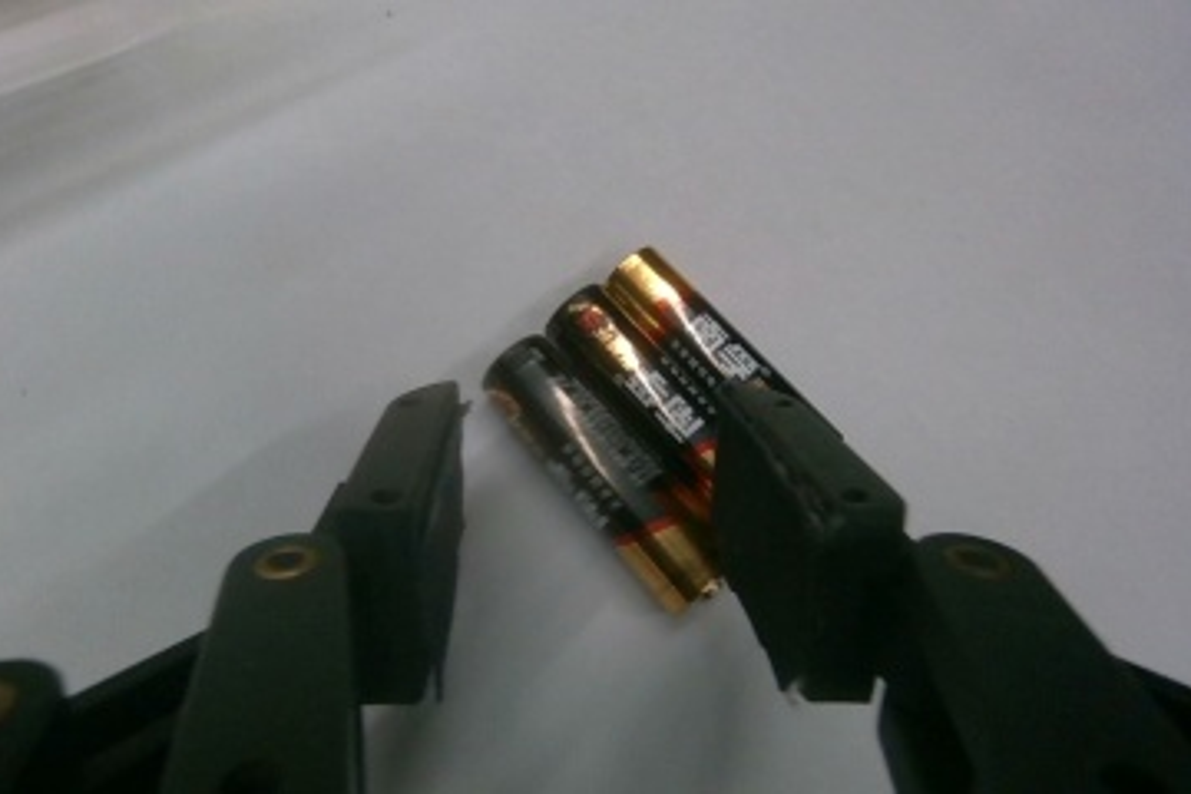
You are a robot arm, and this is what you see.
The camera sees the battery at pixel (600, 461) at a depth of 117 mm.
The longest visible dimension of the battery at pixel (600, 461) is 52 mm.
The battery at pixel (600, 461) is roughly 14 mm across.
